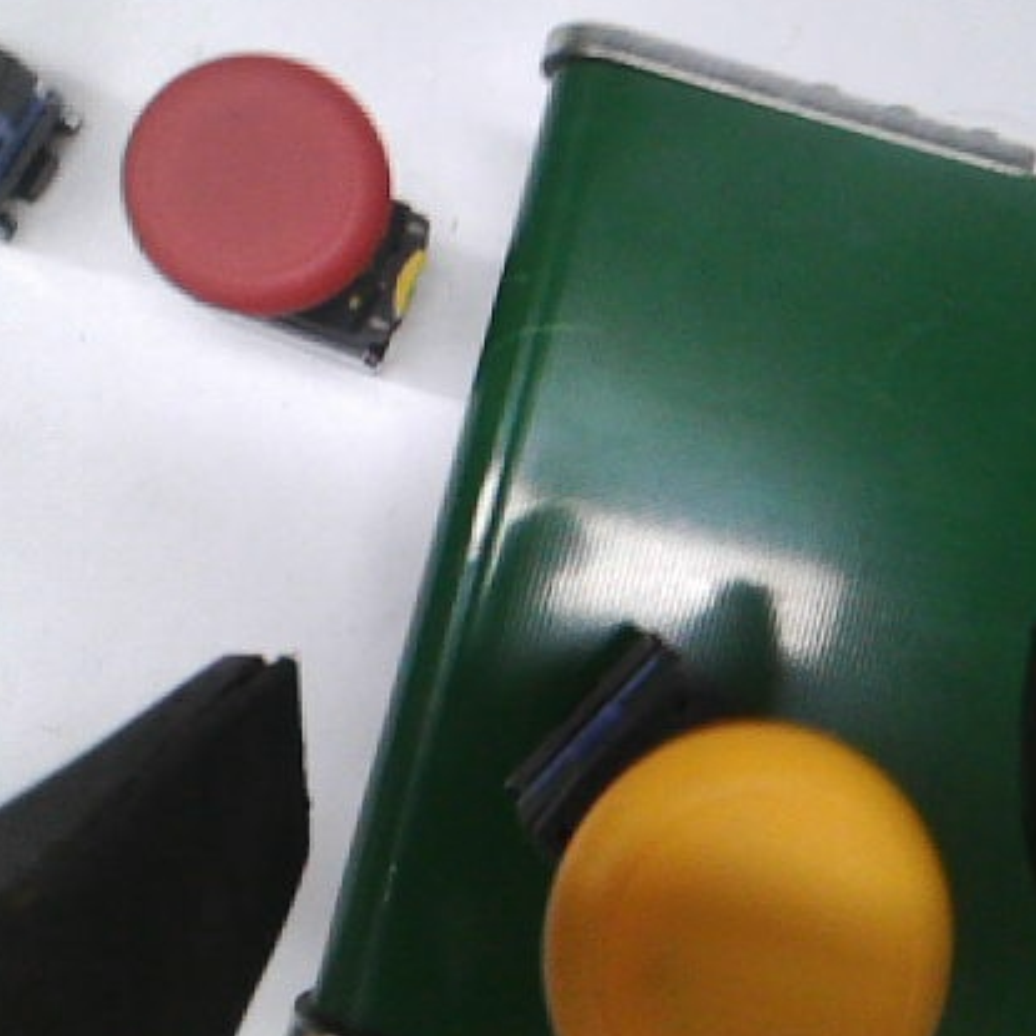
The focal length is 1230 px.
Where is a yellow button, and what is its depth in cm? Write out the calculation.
Location: (747, 919)
Endpoints: (547, 911), (949, 911)
Apparent size = 949 - 547 = 402 px
Real size ~ 4.0 cm
Depth = focal length * real size / apparent size = 1230 * 4.0 / 402 = 12.2 cm
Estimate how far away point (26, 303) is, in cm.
24.8
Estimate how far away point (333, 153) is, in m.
0.18
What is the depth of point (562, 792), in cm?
17.4
